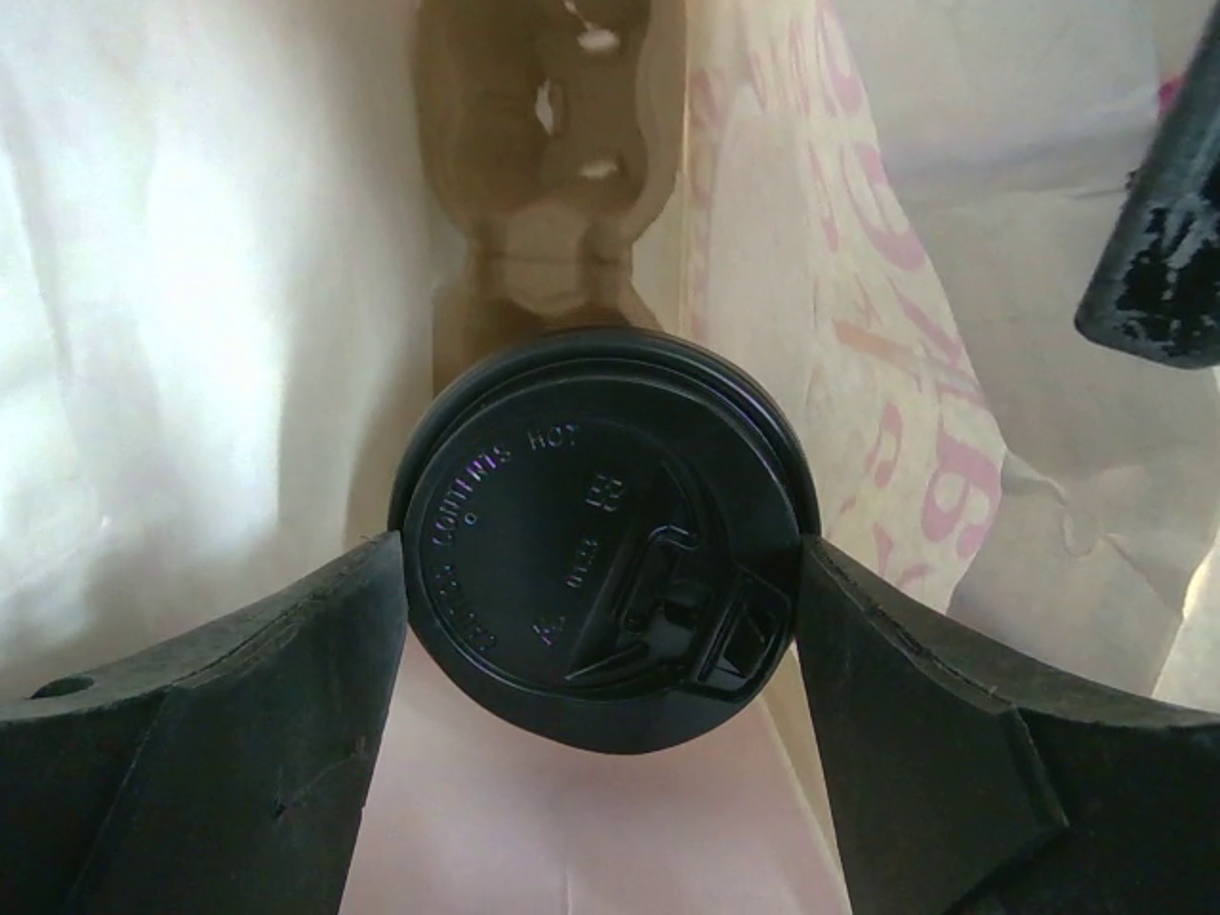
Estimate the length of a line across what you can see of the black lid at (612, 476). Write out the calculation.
Real size ≈ 8.1 cm
Opposite edges: (551, 736), (647, 334)
Size in the image = sqrt((647 - 551)^2 + (736 - 334)^2) = 413 px
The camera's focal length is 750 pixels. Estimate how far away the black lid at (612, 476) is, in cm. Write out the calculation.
Depth = focal length * real size / size in the image = 750 * 8.1 / 413 = 14.7 cm
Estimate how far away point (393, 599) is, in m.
0.134
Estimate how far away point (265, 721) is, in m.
0.088
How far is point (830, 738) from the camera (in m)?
0.117
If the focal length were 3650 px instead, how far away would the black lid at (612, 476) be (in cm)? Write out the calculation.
Depth = focal length * real size / size in the image = 3650 * 8.1 / 413 = 71.6 cm
